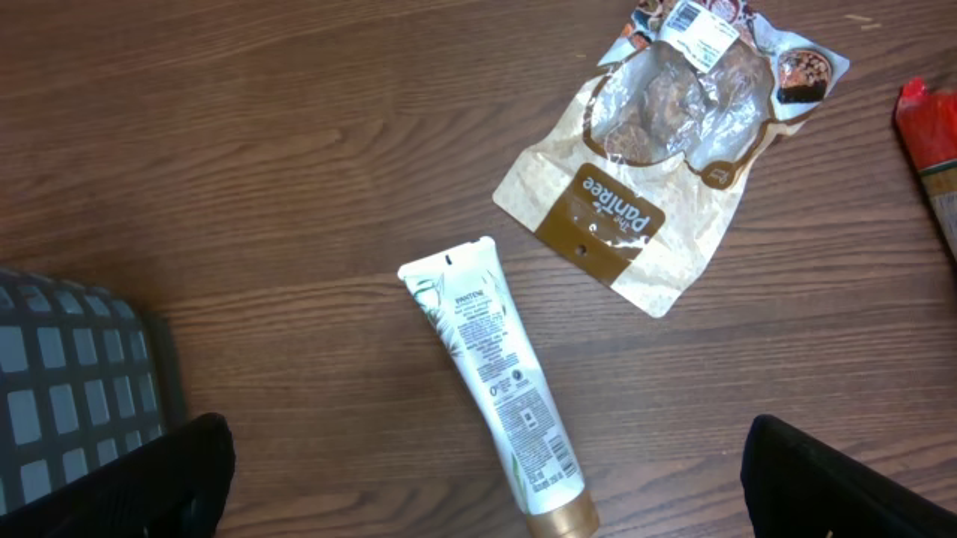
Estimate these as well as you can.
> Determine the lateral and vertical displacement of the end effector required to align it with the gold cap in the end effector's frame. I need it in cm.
The move is 6.4cm right and 20.8cm down.
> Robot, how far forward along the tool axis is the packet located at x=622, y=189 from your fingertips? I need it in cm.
27.5cm along the approach axis.
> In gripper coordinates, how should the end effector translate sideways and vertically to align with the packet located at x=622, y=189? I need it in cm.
It's 10.3cm right and 3.1cm down.
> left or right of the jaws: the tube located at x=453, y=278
Pretty sure it's left.
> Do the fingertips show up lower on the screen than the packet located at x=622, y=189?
Yes.
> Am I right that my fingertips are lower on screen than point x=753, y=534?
No.
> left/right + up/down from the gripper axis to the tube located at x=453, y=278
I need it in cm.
The gripper should go 2.0cm left and 8.6cm down.
